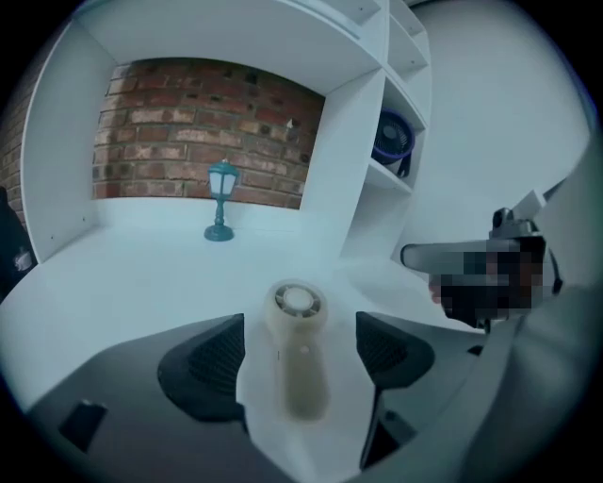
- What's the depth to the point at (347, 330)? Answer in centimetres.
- 17.8 cm
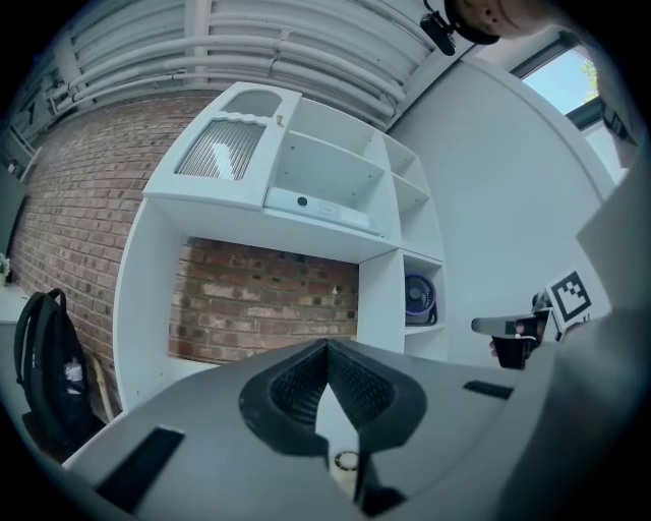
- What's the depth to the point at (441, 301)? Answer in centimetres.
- 52.8 cm
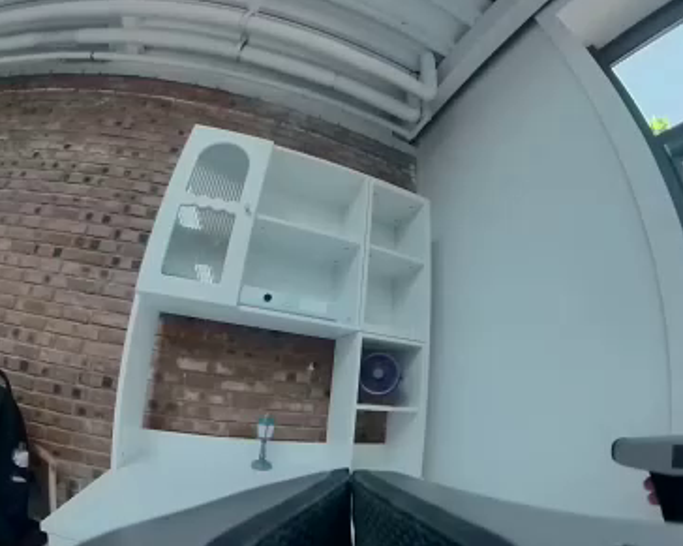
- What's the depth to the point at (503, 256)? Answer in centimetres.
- 105.3 cm
